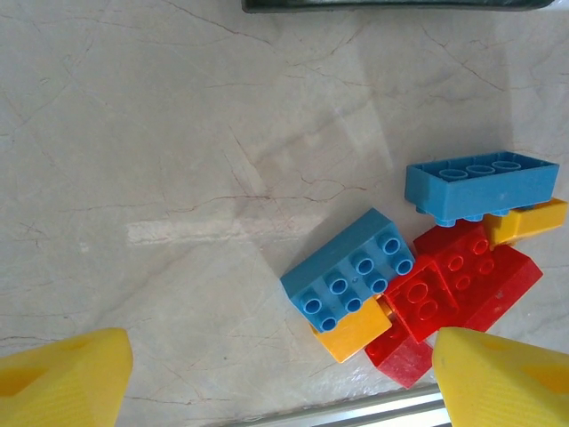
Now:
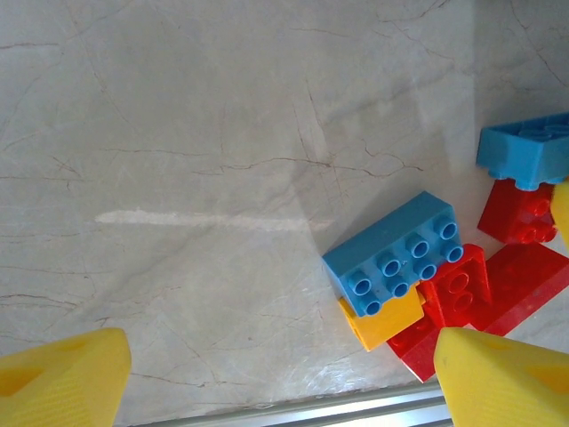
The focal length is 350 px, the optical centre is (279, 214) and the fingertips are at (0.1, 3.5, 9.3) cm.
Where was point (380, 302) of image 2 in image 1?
[336, 318]
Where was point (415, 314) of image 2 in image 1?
[382, 325]
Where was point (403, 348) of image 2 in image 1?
[379, 357]
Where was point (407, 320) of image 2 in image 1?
[375, 331]
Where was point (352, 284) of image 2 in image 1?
[303, 304]
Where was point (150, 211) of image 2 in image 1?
[111, 256]
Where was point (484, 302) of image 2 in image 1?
[452, 307]
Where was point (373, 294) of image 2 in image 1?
[330, 310]
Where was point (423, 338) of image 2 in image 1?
[398, 346]
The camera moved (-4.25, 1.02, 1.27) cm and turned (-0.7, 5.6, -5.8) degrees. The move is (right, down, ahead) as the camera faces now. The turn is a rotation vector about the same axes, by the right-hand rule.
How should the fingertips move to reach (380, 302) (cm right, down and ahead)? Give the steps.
Match in image 1: (336, 318)
Lens distortion: small
Corrected for the turn = (336, 318) rotated by (0.7, -5.6, 5.8) degrees = (291, 316)
Parallax in x = 291 - 380 = -89 px
Pixels from centre = 291 - 279 = 12 px
Depth = (focal length * move right - pixels from centre * move ahead) / parallax = (350 * (-4.25) - 12 * 1.27) / (-89) = (-1487.5 - 15.24) / (-89) = -1502.74 / (-89) = 16.9 cm
Right of the camera = (x - centre x) * depth / focal length = (380 - 279) * 16.9 / 350 = 4.9 cm
Down from the camera = (y - centre y) * depth / focal length = (302 - 214) * 16.9 / 350 = 4.2 cm
Offset = (right, down, depth) - fingertips = (4.9, 4.2, 16.9) - (0.1, 3.5, 9.3) = (4.8, 0.7, 7.6) cm
If I closed now, would that point be between the fingertips? no
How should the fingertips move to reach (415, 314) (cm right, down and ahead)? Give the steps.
Match in image 1: (382, 325)
Lens distortion: small
Corrected for the turn = (382, 325) rotated by (0.7, -5.6, 5.8) degrees = (334, 326)
Parallax in x = 334 - 415 = -81 px
Pixels from centre = 334 - 279 = 55 px
Depth = (focal length * move right - pixels from centre * move ahead) / parallax = (350 * (-4.25) - 55 * 1.27) / (-81) = (-1487.5 - 69.85) / (-81) = -1557.35 / (-81) = 19.2 cm
Right of the camera = (x - centre x) * depth / focal length = (415 - 279) * 19.2 / 350 = 7.5 cm
Down from the camera = (y - centre y) * depth / focal length = (314 - 214) * 19.2 / 350 = 5.5 cm
Offset = (right, down, depth) - fingertips = (7.5, 5.5, 19.2) - (0.1, 3.5, 9.3) = (7.4, 2.0, 9.9) cm
If I closed now, would that point be between the fingertips? no
